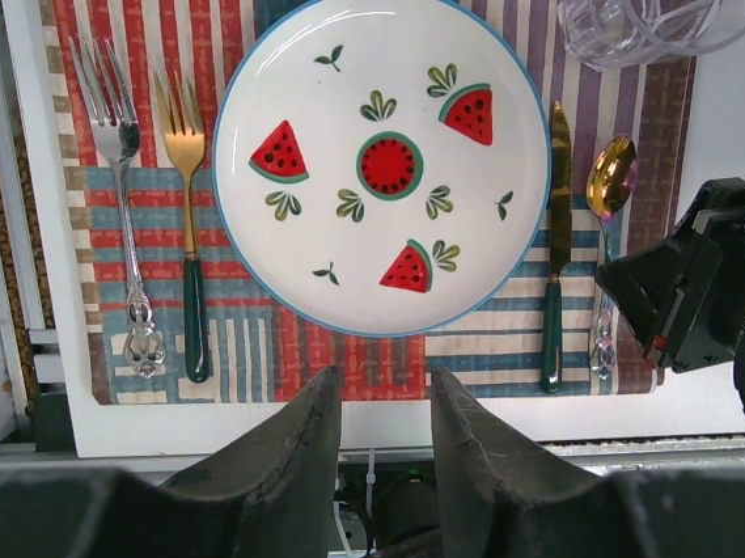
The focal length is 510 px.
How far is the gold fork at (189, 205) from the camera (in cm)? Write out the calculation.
True size ≈ 19.1 cm
Opposite edges: (175, 74), (208, 375)
Size in pixels = √((208 - 175)² + (375 - 74)²) = 303 px
Distance = focal length · true size / size in pixels = 510 · 19.1 / 303 = 32.1 cm
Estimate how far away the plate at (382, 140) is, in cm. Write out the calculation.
True size ≈ 20.6 cm
Opposite edges: (214, 168), (549, 168)
Size in pixels = 549 - 214 = 335 px
Distance = focal length · true size / size in pixels = 510 · 20.6 / 335 = 31.4 cm
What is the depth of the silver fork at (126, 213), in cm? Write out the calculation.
True size ≈ 20.4 cm
Opposite edges: (96, 40), (154, 372)
Size in pixels = √((154 - 96)² + (372 - 40)²) = 337 px
Distance = focal length · true size / size in pixels = 510 · 20.4 / 337 = 30.9 cm
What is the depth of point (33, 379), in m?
0.391
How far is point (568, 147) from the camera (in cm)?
33.5
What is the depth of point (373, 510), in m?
0.380
